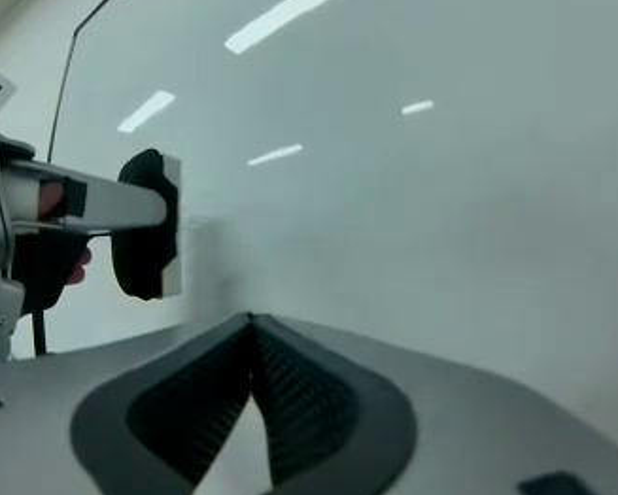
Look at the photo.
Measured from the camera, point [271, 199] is 0.22 metres away.
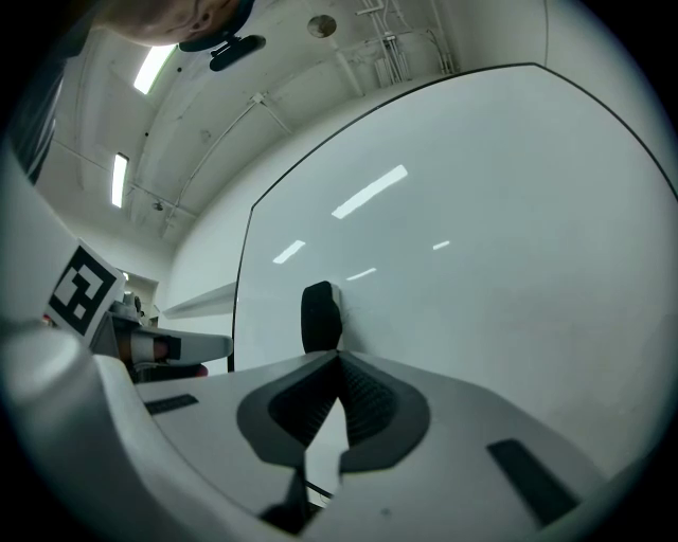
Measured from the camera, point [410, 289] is 0.19 metres away.
